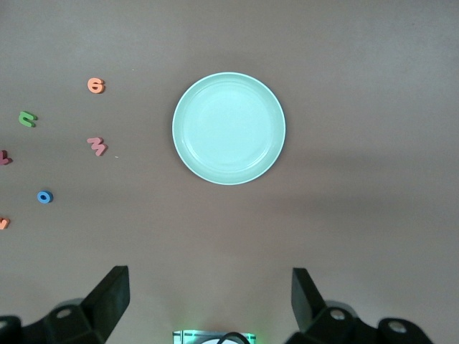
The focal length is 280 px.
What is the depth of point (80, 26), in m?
0.46
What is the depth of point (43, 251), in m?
0.59
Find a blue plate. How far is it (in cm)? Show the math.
Position in the image: (228, 123)
Edge pixels: (172, 128), (285, 128)
Apparent span = 285 - 172 = 113 px
Physical span ≈ 19.7 cm
Depth = focal length × physical span / apparent span = 280 × 19.7 / 113 = 48.8 cm
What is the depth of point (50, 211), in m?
0.56
